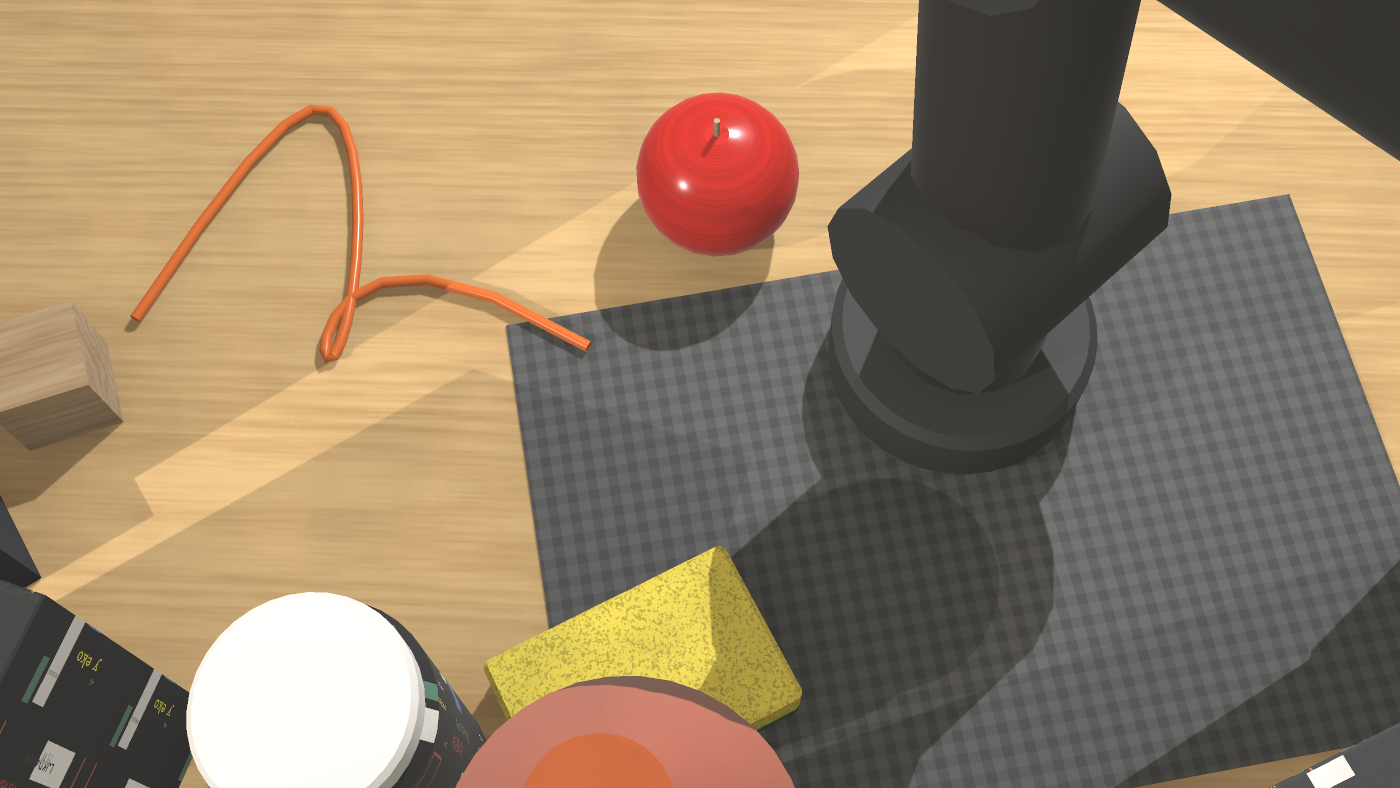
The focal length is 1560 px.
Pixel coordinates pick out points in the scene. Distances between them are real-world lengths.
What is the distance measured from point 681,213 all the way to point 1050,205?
190mm

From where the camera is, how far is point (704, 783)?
0.333 meters

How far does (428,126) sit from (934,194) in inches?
11.60

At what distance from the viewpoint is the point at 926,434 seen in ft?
2.032

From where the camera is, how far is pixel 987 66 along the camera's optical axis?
1.451 feet

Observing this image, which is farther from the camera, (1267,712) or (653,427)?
(653,427)

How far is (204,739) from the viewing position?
1.531ft

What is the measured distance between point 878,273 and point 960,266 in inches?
1.90

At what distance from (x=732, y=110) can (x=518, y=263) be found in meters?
0.120

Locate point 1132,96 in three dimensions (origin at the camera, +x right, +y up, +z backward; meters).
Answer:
(0.200, 0.137, -0.720)

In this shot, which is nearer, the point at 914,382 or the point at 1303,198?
the point at 914,382

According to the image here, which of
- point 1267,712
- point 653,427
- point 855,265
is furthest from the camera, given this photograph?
point 653,427

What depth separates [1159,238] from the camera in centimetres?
69.0

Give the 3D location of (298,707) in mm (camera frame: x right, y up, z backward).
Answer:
(-121, -94, -470)

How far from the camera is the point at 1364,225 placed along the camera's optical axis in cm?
69.2

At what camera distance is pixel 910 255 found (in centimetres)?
52.6

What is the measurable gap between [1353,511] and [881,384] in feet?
0.663

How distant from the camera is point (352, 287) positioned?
68.1 cm

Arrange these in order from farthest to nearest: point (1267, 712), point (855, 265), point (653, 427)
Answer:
point (653, 427), point (1267, 712), point (855, 265)

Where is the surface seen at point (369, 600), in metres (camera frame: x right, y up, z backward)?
(-0.134, -0.084, -0.632)

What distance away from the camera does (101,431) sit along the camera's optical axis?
26.11 inches

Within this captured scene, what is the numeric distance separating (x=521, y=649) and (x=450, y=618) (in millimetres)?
48
